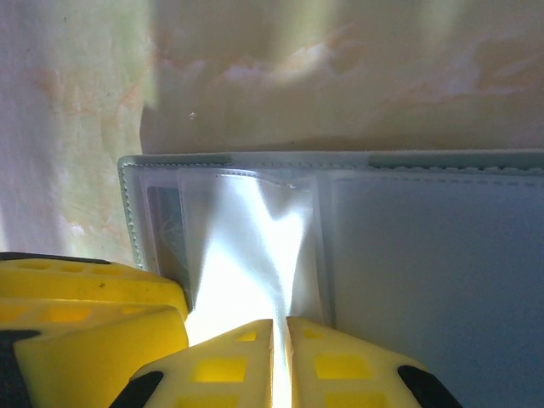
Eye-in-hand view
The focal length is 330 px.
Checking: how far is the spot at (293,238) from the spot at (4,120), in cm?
They're about 24.9 cm apart.
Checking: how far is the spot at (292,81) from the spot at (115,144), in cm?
They're about 9.5 cm apart.
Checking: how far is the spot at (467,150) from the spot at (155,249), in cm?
They're about 11.0 cm apart.
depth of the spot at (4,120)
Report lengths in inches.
About 9.0 in.
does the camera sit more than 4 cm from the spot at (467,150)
Yes
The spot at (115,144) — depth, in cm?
About 14.2 cm.
